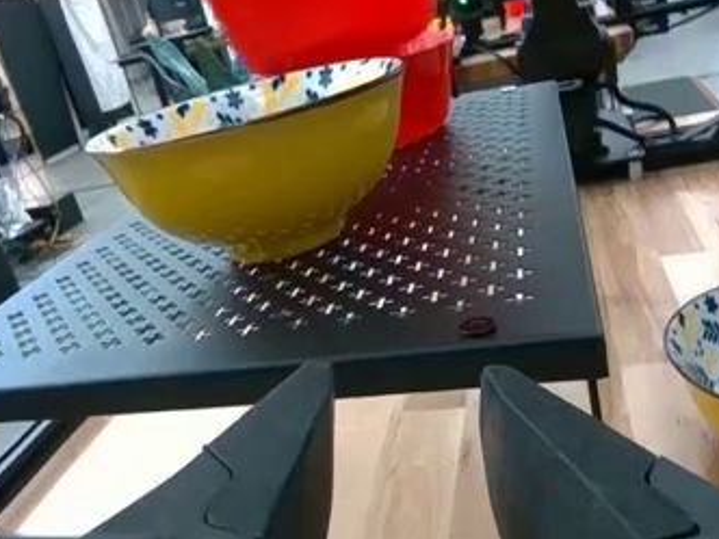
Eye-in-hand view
Input: What lateral offset separates the yellow-sided patterned bowl at (247,165) from the gripper's fingertips?
Output: 4.5 centimetres left
Input: How far forward along the approach axis does the yellow-sided patterned bowl at (247,165) sit relative to the gripper's fingertips?
Output: 12.8 centimetres
Input: In camera terms, does the TCP go up or down to point at the yellow-sided patterned bowl at (247,165)?
Output: up
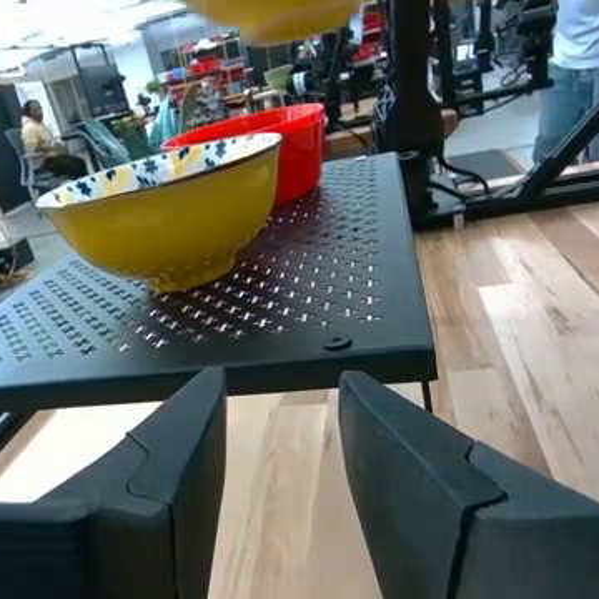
Input: What lateral offset separates the bowl at (160,217) from the gripper's fingertips?
Output: 4.5 centimetres left
Input: How far forward along the approach axis does the bowl at (160,217) sit relative to the gripper's fingertips?
Output: 12.8 centimetres
Input: In camera terms, does the TCP go up or down to point at the bowl at (160,217)?
Output: up
